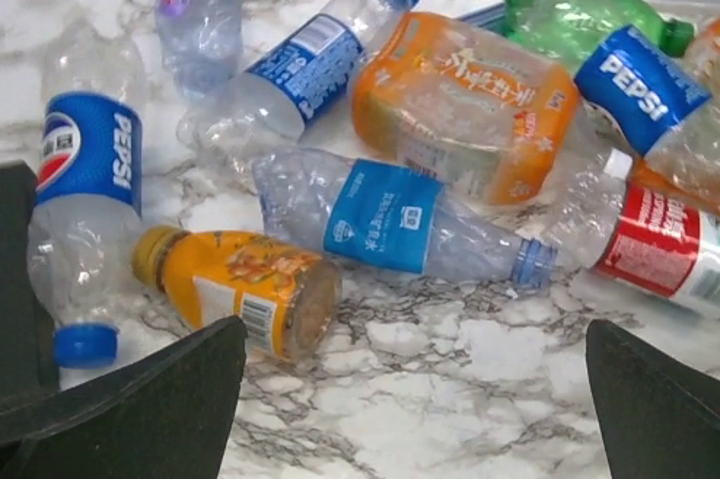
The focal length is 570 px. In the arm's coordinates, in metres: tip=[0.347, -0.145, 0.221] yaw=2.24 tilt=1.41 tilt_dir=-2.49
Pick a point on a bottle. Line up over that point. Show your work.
Bottle: pixel (83, 230)
Where the gripper would land: (386, 476)
Gap right in the image ≈ -0.184 m
Gap up in the image ≈ 0.122 m
Image right, in the arm's axes = (cos(yaw), sin(yaw)) = (cos(2.24), sin(2.24)) = (-0.620, 0.784)
Image up, in the arm's axes = (-sin(yaw), cos(yaw)) = (-0.784, -0.620)
Move = gap right * image right + gap up * image up = -0.184 * (-0.620, 0.784) + 0.122 * (-0.784, -0.620) = (0.018, -0.220) m
Goal = tip + move = (0.347, -0.145) + (0.018, -0.220) = (0.365, -0.365) m
Distance to move = sqrt(0.018^2 + (-0.220)^2) = 0.221 m
Lined up before moving (within 0.02 m)? 0.221 >= 0.02, so no
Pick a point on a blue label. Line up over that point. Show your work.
Blue label: pixel (379, 224)
Where the gripper would land: (386, 476)
Gap right in the image ≈ -0.012 m
Gap up in the image ≈ 0.137 m
Image right, in the arm's axes = (cos(yaw), sin(yaw)) = (cos(2.24), sin(2.24)) = (-0.620, 0.784)
Image up, in the arm's axes = (-sin(yaw), cos(yaw)) = (-0.784, -0.620)
Move = gap right * image right + gap up * image up = -0.012 * (-0.620, 0.784) + 0.137 * (-0.784, -0.620) = (-0.100, -0.094) m
Goal = tip + move = (0.347, -0.145) + (-0.100, -0.094) = (0.247, -0.239) m
Distance to move = sqrt((-0.100)^2 + (-0.094)^2) = 0.137 m
Lined up before moving (within 0.02 m)? 0.137 >= 0.02, so no
